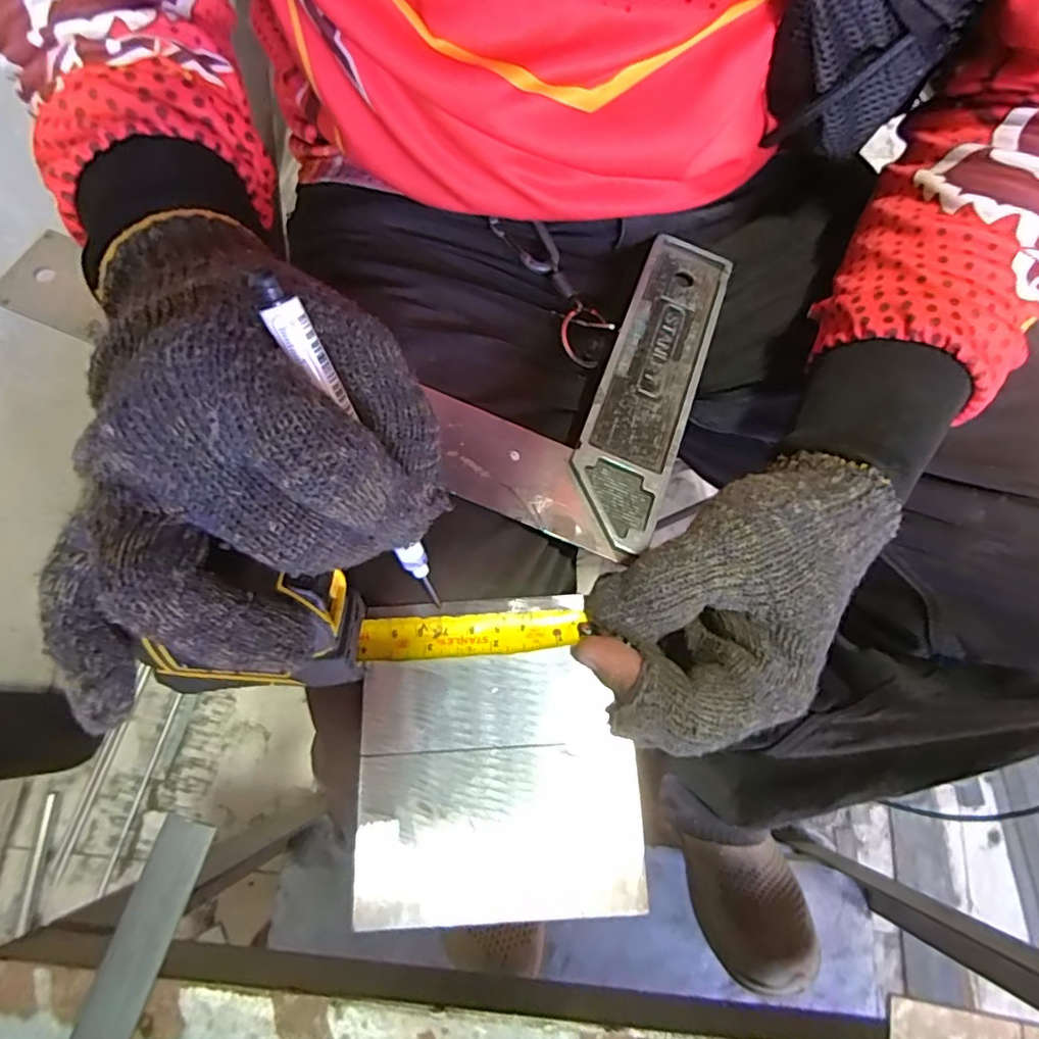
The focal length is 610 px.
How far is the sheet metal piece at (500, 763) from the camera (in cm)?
23.0
